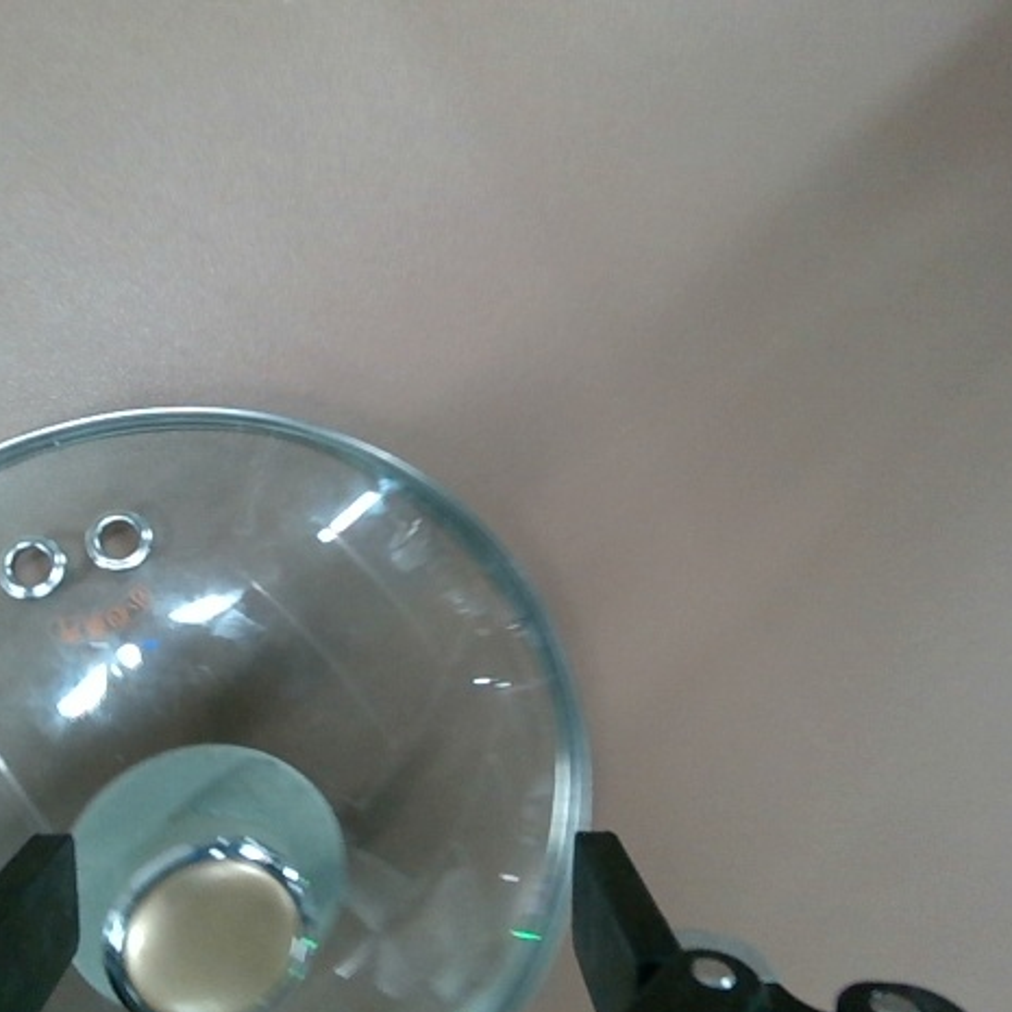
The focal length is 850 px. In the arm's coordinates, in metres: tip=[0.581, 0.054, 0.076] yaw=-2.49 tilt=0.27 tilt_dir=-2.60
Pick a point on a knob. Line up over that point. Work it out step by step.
Knob: at (207, 939)
Spot straight below the gripper: (269, 717)
Gap right in the image ≈ -0.022 m
Gap up in the image ≈ -0.029 m
Image right, in the arm's axes = (cos(yaw), sin(yaw)) = (cos(-2.49), sin(-2.49)) = (-0.795, -0.606)
Image up, in the arm's axes = (-sin(yaw), cos(yaw)) = (0.606, -0.795)
Move = gap right * image right + gap up * image up = -0.022 * (-0.795, -0.606) + (-0.029) * (0.606, -0.795) = (0.000, 0.036) m
Goal = tip + move = (0.581, 0.054) + (0.000, 0.036) = (0.581, 0.090) m
Distance to move = sqrt(0.000^2 + 0.036^2) = 0.036 m
Lined up to begin with (within 0.02 m)? 0.036 >= 0.02, so no
